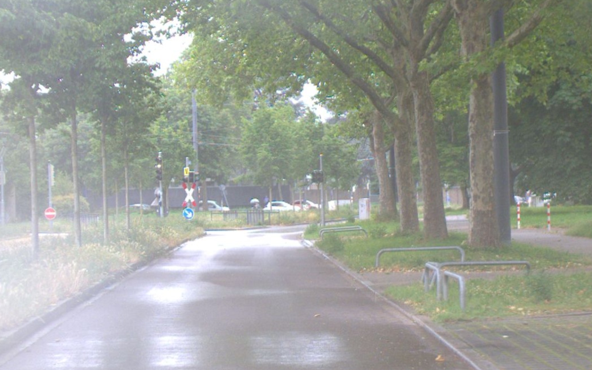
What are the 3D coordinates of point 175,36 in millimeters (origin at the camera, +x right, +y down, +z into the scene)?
(-2867, -3491, 46281)

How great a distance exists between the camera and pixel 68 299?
80.6ft

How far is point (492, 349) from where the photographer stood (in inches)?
712

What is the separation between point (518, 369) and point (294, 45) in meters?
44.7

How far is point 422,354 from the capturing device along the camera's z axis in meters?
17.9

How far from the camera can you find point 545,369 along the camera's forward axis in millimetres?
16130

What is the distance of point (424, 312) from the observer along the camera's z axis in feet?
77.9

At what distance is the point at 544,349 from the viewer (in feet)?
58.0

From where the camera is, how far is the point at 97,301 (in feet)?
85.8

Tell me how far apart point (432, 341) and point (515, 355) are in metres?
2.05

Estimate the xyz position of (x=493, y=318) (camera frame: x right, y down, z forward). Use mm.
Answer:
(2160, 1458, 21498)

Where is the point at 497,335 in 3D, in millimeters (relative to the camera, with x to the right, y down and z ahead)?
(1983, 1476, 19354)

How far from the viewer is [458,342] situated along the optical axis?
19254 mm

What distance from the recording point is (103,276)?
1188 inches
